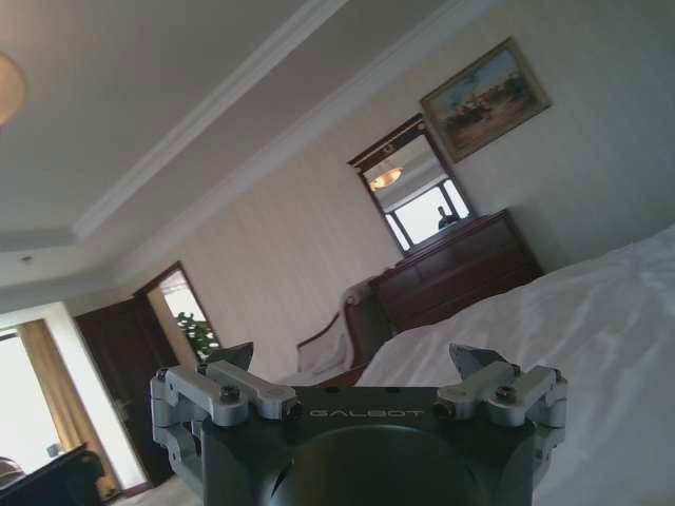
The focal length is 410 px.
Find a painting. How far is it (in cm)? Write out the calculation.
Position in the image: (484, 97)
Opposite edges: (463, 70), (502, 135)
Size in the image = sqrt((502 - 463)^2 + (135 - 70)^2) = 76 px
Actual size ≈ 59.3 cm
Distance = focal length * actual size / size in the image = 410 * 59.3 / 76 = 319.9 cm
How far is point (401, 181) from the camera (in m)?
3.465
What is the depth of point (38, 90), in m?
2.147
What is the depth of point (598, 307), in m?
0.890
